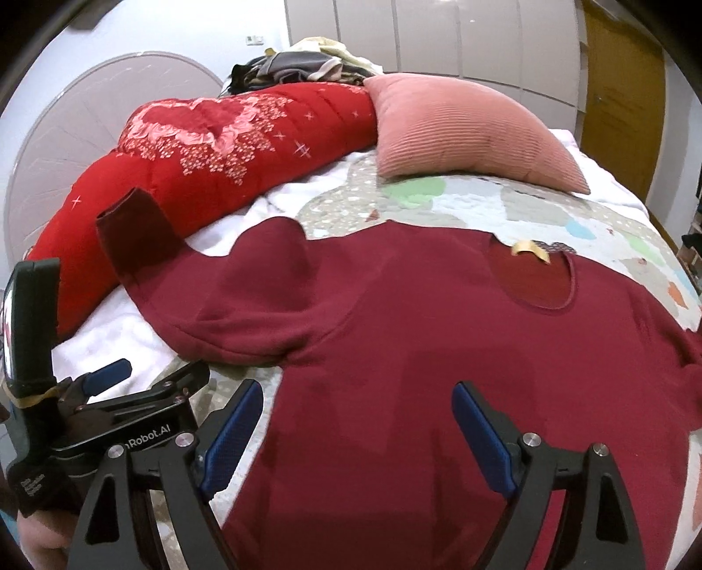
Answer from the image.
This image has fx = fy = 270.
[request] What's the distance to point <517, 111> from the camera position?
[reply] 308 millimeters
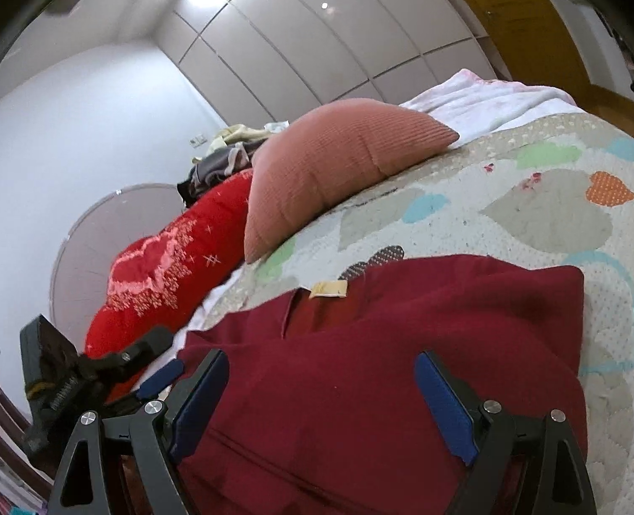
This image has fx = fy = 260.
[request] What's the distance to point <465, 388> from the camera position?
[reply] 73 millimeters
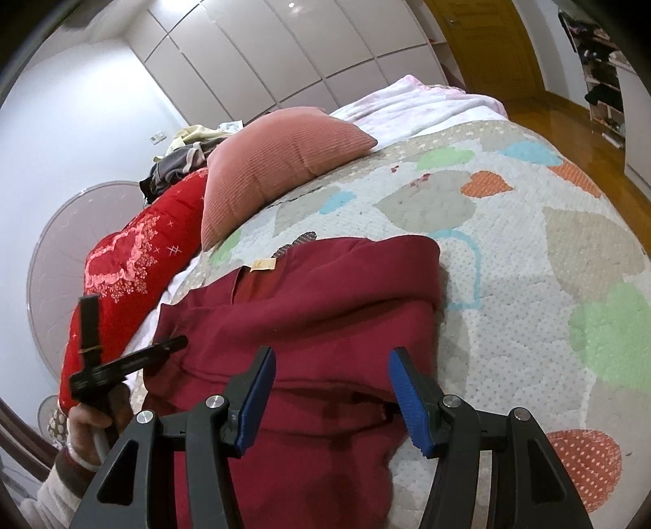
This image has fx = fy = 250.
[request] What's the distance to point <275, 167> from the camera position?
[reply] 436 millimeters
